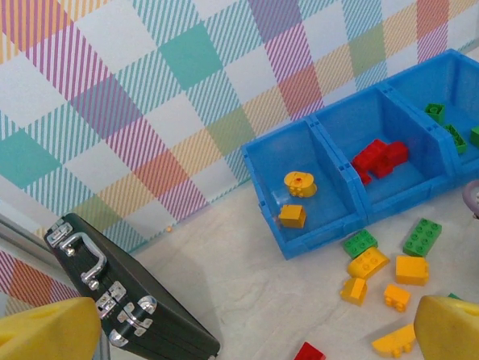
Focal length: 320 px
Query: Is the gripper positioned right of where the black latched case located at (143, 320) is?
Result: Yes
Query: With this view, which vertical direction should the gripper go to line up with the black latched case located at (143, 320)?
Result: down
